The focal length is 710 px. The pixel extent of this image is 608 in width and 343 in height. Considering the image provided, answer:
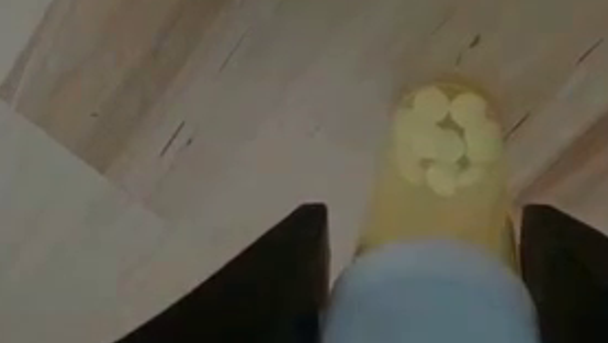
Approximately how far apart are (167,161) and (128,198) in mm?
15

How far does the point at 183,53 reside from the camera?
0.462ft

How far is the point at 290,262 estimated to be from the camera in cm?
8.3

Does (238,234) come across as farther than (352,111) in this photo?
Yes

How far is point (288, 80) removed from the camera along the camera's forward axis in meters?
0.14

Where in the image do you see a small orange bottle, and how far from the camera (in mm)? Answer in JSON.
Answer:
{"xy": [433, 234], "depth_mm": 88}

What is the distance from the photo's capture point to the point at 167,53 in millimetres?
142

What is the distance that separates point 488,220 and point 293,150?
5.9 cm

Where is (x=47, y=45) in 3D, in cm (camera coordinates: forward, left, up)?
(14.6, 5.1, 2.6)

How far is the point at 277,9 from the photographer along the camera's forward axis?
0.13 meters

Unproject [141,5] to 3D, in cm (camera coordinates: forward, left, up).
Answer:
(13.7, 3.1, 3.2)

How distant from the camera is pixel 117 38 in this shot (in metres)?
0.14

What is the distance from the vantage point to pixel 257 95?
0.467 ft

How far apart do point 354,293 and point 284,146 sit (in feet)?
0.21

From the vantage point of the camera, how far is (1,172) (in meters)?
0.17

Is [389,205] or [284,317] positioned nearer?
[284,317]

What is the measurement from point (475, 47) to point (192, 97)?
0.06 m

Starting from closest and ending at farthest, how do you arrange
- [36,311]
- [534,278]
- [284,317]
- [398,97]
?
1. [284,317]
2. [534,278]
3. [398,97]
4. [36,311]
